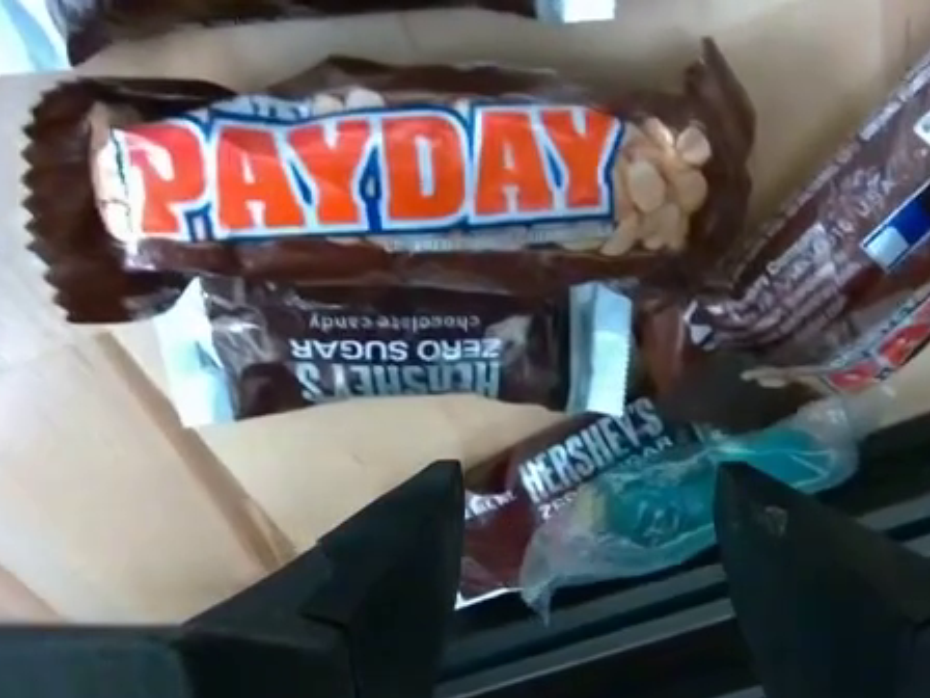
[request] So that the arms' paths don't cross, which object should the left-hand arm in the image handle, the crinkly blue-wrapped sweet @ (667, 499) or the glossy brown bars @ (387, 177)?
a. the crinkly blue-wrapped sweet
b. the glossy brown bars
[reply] b
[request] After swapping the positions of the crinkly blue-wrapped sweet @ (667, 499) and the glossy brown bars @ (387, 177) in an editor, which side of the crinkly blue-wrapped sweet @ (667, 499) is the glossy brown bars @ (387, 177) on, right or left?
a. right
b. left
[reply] a
